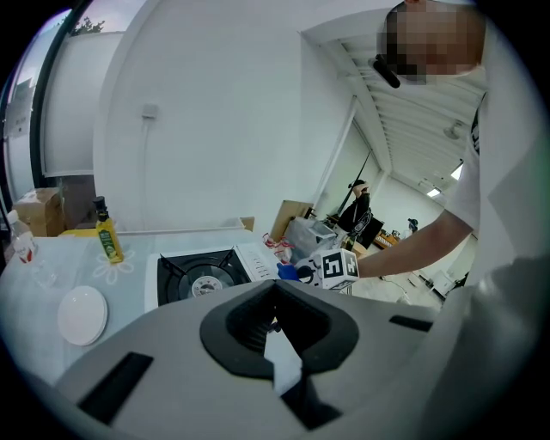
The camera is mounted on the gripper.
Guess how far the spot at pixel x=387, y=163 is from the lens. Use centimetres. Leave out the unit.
308.8
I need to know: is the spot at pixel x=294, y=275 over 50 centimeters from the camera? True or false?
False.
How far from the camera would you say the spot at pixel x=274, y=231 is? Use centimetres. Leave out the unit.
171.8
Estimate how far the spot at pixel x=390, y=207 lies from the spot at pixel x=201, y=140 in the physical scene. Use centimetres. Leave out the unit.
540.3
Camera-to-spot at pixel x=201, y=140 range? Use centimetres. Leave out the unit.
74.5
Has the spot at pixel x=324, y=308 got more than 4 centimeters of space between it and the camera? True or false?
True.
